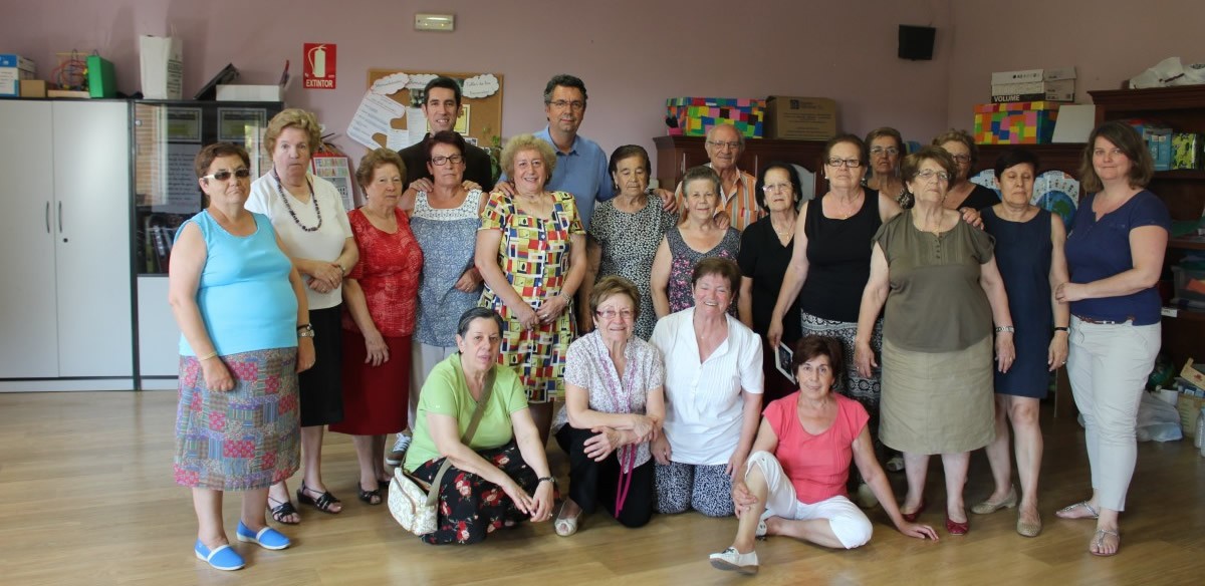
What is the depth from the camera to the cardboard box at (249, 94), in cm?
574.6
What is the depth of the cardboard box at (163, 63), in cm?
566.4
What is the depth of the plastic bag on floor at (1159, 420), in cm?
505.9
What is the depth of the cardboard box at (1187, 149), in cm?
532.4
